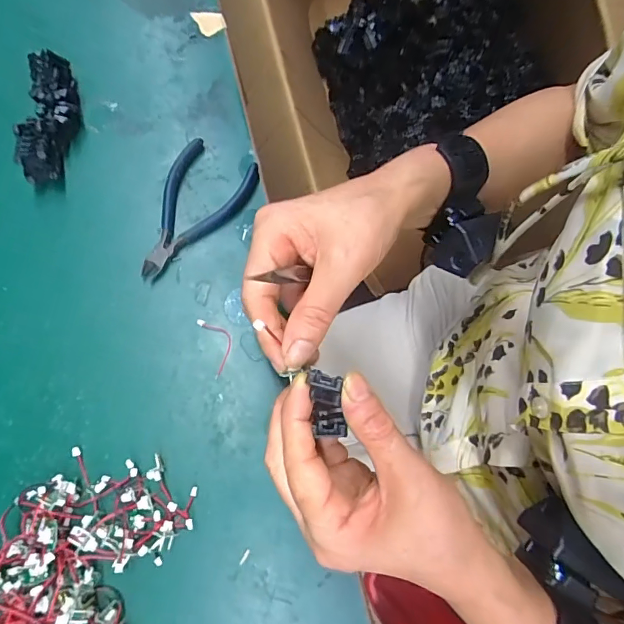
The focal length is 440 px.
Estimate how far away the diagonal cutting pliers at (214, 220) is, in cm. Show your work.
Edges: (202, 139), (144, 279)
Actual size across the line of sight ≈ 11.5 cm
Apparent size = √((202 - 144)² + (279 - 139)²) = 152 px
Depth = focal length × actual size / apparent size = 440 × 11.5 / 152 = 33.3 cm
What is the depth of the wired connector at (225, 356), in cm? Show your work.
Edges: (198, 319), (219, 376)
Actual size across the line of sight ≈ 4.3 cm
Apparent size = √((219 - 198)² + (376 - 319)²) = 61 px
Depth = focal length × actual size / apparent size = 440 × 4.3 / 61 = 31.0 cm
